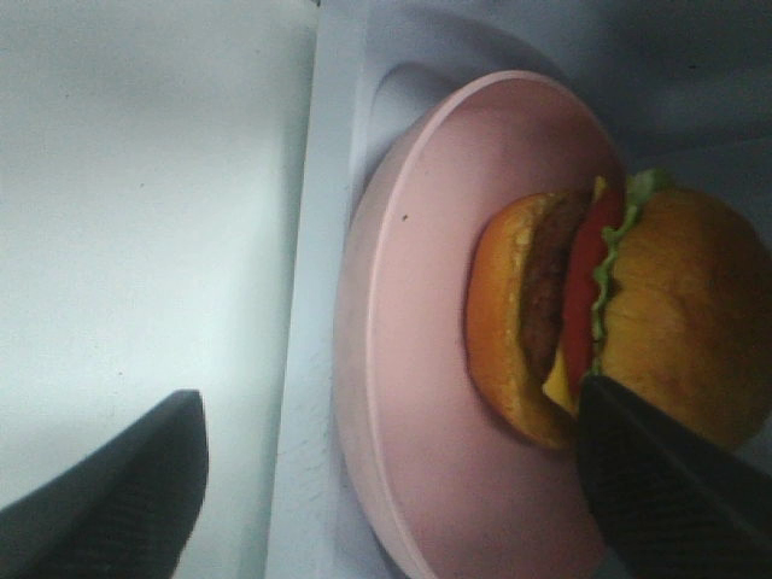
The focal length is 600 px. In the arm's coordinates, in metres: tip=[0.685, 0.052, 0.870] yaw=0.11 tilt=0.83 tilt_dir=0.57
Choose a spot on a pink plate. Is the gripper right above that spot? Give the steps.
Pink plate: at (422, 302)
Where the gripper would land: (132, 351)
Error right in the picture ~ 0.090 m
Error up in the picture ~ 0.015 m
Picture right, in the arm's axes = (cos(yaw), sin(yaw)) = (cos(0.11), sin(0.11)) = (0.994, 0.110)
Picture up, in the arm's axes = (-sin(yaw), cos(yaw)) = (-0.110, 0.994)
Move = error right * picture right + error up * picture up = 0.090 * (0.994, 0.110) + 0.015 * (-0.110, 0.994) = (0.088, 0.025) m
New position = tip + move = (0.685, 0.052) + (0.088, 0.025) = (0.773, 0.077) m
Distance to move = sqrt(0.088**2 + 0.025**2) = 0.091 m
Lined up (within 0.02 m)? 0.091 >= 0.02, so no
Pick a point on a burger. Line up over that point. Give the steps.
Burger: at (603, 326)
Where the gripper would land: (132, 351)
Error right in the picture ~ 0.113 m
Error up in the picture ~ 0.010 m
Picture right, in the arm's axes = (cos(yaw), sin(yaw)) = (cos(0.11), sin(0.11)) = (0.994, 0.110)
Picture up, in the arm's axes = (-sin(yaw), cos(yaw)) = (-0.110, 0.994)
Move = error right * picture right + error up * picture up = 0.113 * (0.994, 0.110) + 0.010 * (-0.110, 0.994) = (0.111, 0.022) m
New position = tip + move = (0.685, 0.052) + (0.111, 0.022) = (0.796, 0.074) m
Distance to move = sqrt(0.111**2 + 0.022**2) = 0.113 m
Lined up to begin with (within 0.02 m)? 0.113 >= 0.02, so no
